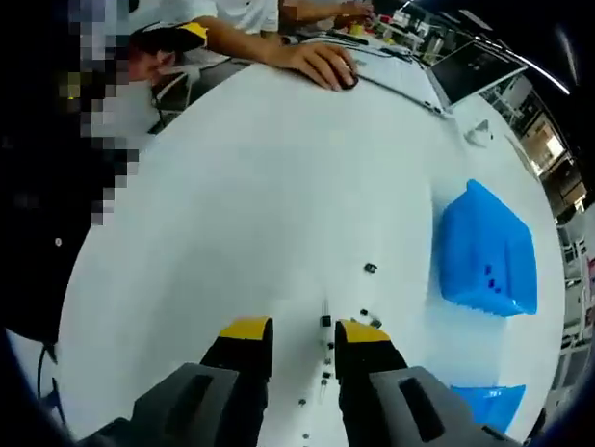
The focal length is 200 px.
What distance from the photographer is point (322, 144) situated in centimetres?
20.9

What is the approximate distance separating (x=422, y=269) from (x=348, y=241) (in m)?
0.077

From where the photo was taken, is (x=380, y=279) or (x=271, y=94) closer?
(x=380, y=279)

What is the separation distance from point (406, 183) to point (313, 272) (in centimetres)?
14.5

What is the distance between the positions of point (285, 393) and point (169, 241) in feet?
0.489

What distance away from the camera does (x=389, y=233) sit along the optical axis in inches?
6.68

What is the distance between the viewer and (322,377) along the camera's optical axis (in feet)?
0.376

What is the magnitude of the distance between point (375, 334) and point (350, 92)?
0.335 metres

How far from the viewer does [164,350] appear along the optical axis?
0.108 m

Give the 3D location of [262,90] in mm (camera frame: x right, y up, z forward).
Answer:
(-54, 198, 253)

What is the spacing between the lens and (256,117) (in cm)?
22.1

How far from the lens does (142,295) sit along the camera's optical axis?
0.405ft

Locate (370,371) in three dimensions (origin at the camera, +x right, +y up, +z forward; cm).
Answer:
(2.8, -5.8, 6.0)

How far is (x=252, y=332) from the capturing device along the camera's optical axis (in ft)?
0.272

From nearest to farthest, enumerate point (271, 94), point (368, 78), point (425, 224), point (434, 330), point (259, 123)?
point (434, 330), point (425, 224), point (259, 123), point (271, 94), point (368, 78)

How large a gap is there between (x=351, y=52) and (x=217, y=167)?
0.512 meters

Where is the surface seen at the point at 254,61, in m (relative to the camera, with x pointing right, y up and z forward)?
(-0.087, 0.319, 0.300)

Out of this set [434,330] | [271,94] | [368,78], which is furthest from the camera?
[368,78]

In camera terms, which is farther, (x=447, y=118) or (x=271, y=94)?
(x=447, y=118)

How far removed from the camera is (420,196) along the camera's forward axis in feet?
0.639

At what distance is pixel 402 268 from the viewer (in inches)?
6.16

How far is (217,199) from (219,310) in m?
0.092

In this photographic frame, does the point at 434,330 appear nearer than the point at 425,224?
Yes
